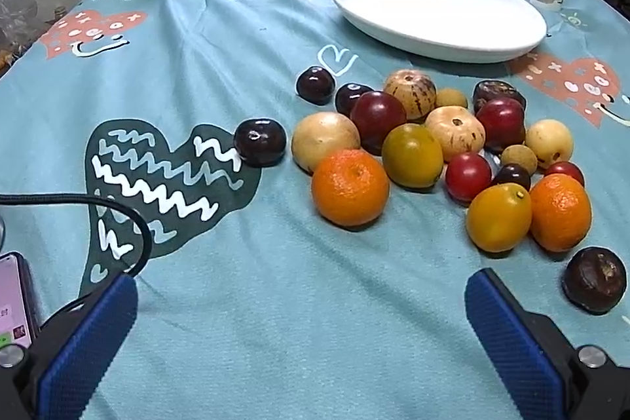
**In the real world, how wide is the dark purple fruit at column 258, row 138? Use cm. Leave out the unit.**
3.5

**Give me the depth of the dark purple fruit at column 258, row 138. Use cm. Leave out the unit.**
26.6

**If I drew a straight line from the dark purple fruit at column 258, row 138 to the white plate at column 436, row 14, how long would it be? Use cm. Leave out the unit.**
31.4

